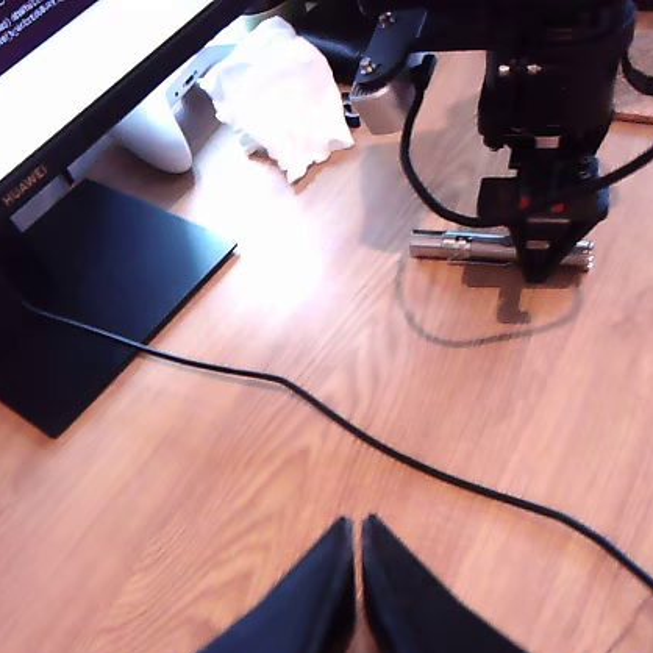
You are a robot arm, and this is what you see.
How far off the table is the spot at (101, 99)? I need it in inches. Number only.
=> 4.8
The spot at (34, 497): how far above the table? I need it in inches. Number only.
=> 0.0
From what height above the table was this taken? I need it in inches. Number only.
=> 13.1
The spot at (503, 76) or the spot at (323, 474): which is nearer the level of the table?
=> spot at (323, 474)
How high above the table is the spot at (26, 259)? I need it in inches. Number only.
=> 0.7
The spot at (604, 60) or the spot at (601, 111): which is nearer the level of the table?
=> spot at (601, 111)
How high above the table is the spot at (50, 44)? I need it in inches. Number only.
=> 6.4
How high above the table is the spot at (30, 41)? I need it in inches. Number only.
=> 6.7
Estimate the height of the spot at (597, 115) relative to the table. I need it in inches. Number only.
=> 4.3
